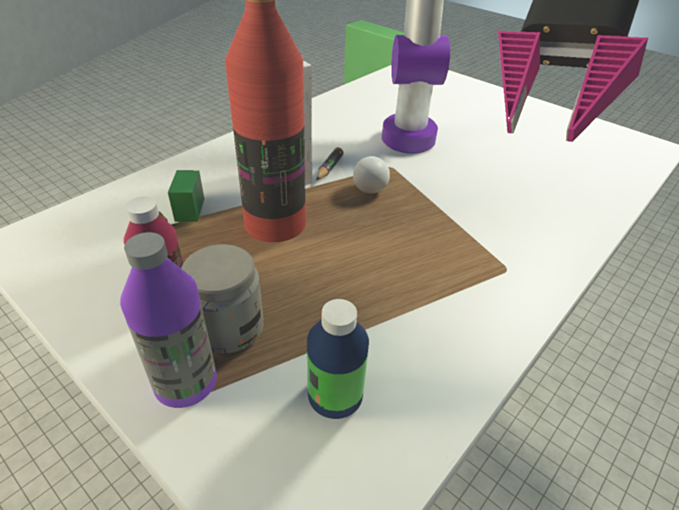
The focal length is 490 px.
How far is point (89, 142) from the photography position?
2612 millimetres

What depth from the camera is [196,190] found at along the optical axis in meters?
0.70

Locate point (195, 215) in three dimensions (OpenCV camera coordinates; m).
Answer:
(-0.205, -0.056, 0.696)

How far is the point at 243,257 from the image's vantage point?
1.656 ft

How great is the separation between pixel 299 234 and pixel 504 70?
37.3cm

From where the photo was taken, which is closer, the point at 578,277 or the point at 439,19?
the point at 578,277

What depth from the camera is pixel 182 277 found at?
0.41 m

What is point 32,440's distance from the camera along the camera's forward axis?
1.36m

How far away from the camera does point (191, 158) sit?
83.4 cm

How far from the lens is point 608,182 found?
0.82 meters

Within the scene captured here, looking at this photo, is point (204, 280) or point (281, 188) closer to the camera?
point (204, 280)

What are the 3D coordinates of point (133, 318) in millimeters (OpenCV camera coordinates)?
(-167, 51, 398)

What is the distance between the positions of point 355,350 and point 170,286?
0.16 m

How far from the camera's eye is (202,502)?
41.5 cm

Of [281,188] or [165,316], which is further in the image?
[281,188]

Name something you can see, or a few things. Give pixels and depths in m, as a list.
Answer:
- bottle [337, 361]: 0.420 m
- jar [227, 296]: 0.475 m
- marker [329, 162]: 0.804 m

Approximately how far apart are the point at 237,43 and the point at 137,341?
32.3cm

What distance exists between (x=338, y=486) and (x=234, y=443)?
0.341 ft
